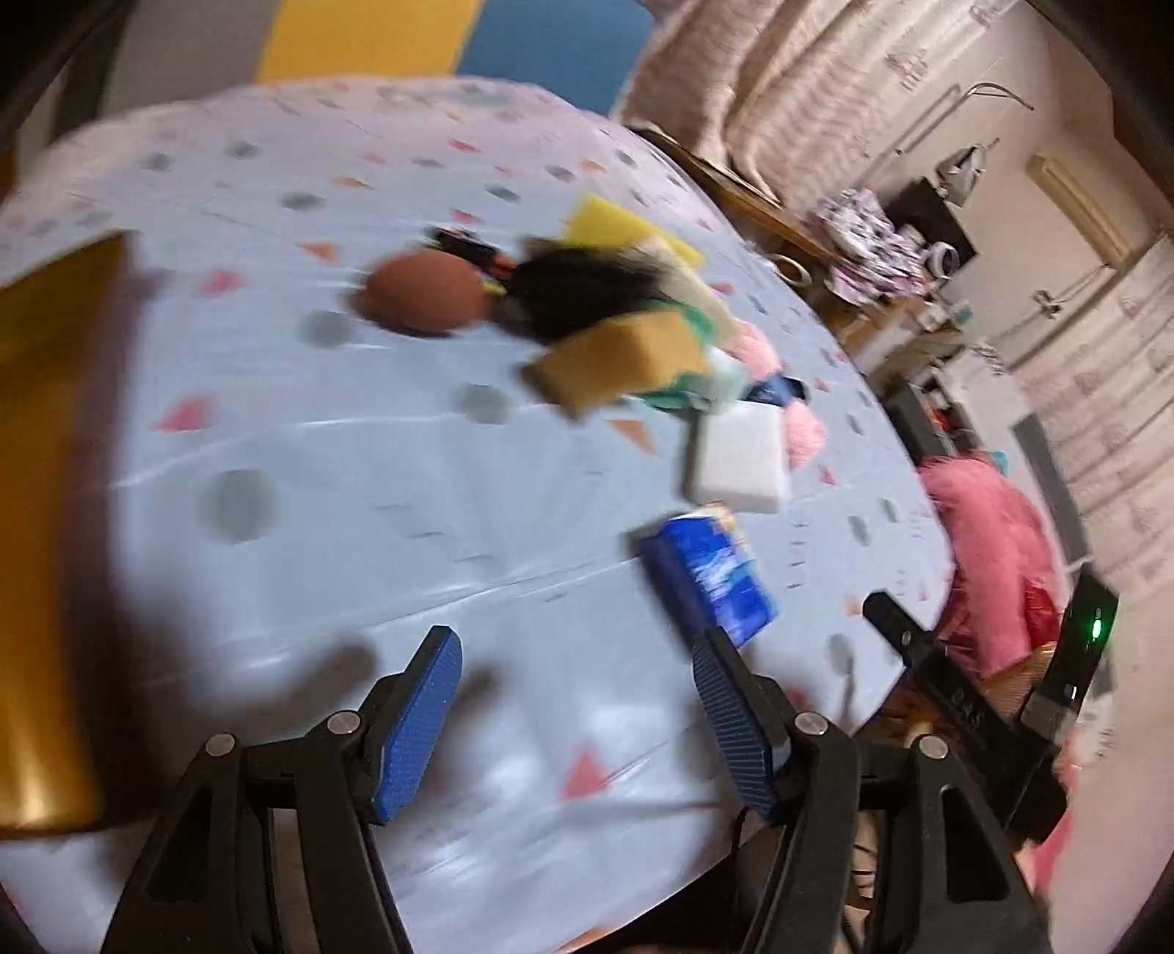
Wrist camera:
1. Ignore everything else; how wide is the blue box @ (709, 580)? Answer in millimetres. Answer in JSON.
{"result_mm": 53}
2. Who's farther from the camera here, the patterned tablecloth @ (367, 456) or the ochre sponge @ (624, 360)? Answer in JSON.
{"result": "ochre sponge"}
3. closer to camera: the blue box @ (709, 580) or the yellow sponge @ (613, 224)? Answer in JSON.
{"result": "blue box"}
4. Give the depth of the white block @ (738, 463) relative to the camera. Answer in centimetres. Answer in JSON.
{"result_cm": 28.2}
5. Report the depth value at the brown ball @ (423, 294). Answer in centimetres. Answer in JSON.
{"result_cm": 21.7}
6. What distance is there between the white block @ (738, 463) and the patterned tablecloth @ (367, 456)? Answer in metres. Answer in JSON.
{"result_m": 0.222}
